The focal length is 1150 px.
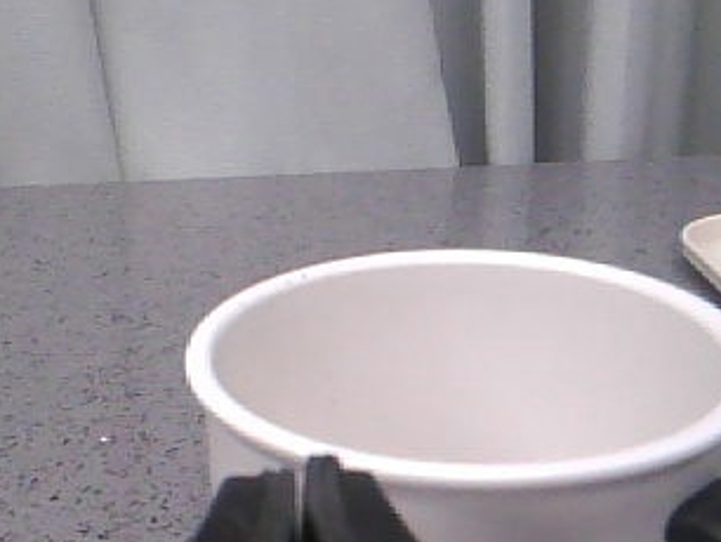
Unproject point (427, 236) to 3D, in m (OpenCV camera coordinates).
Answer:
(0.031, -0.016, 0.541)

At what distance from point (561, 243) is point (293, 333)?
12.38 inches

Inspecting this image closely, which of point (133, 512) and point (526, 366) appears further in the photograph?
point (133, 512)

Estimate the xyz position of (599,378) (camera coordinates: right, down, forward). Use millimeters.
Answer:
(47, 21, 230)

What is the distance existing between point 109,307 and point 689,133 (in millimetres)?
388

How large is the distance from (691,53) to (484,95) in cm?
12.5

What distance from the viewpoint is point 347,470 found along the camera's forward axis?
0.12m

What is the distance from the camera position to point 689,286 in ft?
1.53

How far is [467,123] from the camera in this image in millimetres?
665

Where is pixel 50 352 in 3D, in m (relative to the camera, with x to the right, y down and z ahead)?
(-0.114, 0.030, 0.421)

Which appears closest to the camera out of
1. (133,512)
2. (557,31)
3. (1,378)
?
(133,512)

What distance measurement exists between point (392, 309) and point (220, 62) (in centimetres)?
42.0

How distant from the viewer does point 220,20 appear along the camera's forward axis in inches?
24.58

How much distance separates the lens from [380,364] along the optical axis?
9.50 inches

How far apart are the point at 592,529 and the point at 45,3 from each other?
510 millimetres

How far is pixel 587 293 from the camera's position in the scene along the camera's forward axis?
9.06 inches

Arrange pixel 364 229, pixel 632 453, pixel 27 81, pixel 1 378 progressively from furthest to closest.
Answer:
1. pixel 27 81
2. pixel 364 229
3. pixel 1 378
4. pixel 632 453

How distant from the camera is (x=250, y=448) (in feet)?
0.56

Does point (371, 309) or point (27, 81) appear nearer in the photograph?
point (371, 309)

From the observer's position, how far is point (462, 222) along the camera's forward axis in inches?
22.02

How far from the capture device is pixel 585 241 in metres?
0.53

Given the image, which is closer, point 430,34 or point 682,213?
point 682,213
